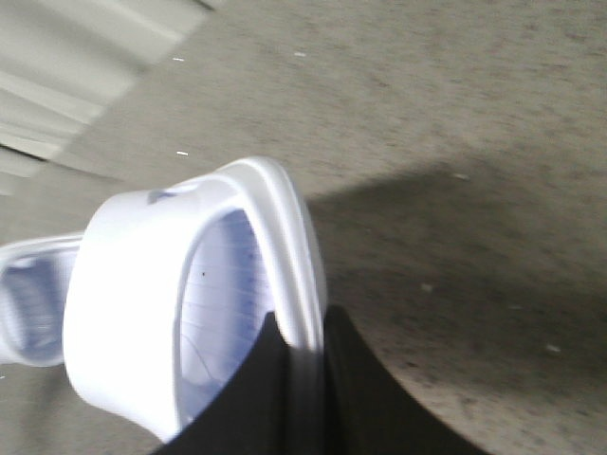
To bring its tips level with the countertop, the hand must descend 127 mm.
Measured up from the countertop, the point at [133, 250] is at 155 mm.
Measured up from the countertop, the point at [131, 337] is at 152 mm.
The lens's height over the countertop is 213 mm.
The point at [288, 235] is 142 mm above the countertop.
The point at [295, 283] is 142 mm above the countertop.
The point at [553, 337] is 0 mm above the countertop.
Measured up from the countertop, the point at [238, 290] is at 121 mm.
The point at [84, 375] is 153 mm above the countertop.
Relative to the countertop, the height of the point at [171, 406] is 143 mm.
